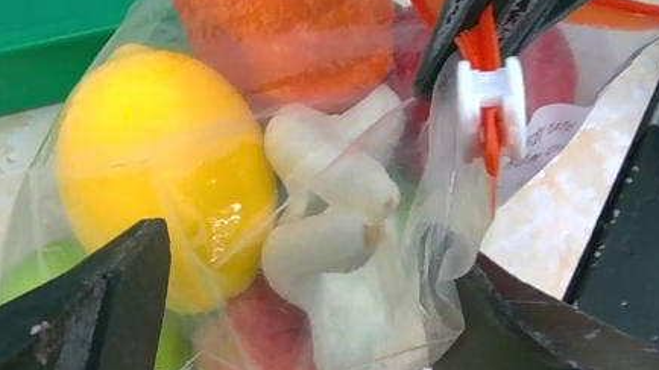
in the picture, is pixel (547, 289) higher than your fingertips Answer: No.
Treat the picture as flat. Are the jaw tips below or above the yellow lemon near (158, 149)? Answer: In the picture, the jaw tips are below the yellow lemon near (158, 149).
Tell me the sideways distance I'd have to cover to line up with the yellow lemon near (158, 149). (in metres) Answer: Estimate: 0.036 m left.
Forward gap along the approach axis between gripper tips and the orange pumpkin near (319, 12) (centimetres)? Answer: Around 6.5 cm forward.
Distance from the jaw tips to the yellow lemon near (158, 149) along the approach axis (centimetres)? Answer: Roughly 3.6 cm ahead of the tips.
